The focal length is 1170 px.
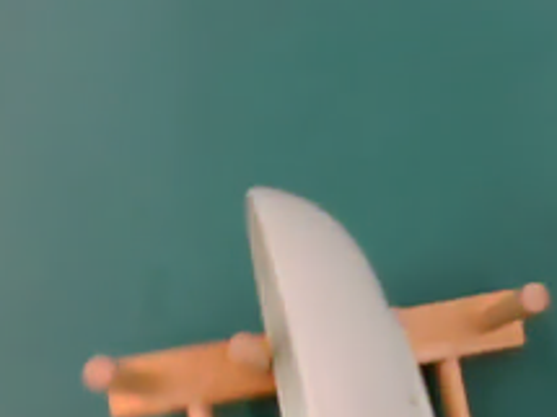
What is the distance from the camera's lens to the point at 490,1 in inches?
18.81

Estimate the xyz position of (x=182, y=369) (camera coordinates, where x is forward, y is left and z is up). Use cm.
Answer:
(45.1, 3.7, -6.1)

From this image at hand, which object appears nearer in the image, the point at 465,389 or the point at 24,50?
the point at 465,389

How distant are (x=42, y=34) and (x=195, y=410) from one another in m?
0.17

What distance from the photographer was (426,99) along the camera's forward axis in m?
0.47

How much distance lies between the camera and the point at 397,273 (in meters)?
0.47

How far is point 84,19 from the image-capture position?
0.50 m

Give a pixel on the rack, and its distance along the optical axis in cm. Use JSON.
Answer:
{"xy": [193, 376], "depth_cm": 44.9}

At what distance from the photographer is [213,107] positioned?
1.590 ft

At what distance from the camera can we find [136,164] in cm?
48.5

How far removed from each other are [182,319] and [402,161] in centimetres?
10.8

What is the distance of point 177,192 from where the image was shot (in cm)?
48.1

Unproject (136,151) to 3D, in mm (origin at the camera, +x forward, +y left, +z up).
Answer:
(486, 57, 22)

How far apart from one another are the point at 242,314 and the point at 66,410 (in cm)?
7.9

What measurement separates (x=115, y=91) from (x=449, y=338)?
0.17m

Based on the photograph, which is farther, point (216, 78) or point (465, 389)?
point (216, 78)

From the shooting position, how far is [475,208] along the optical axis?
0.47m
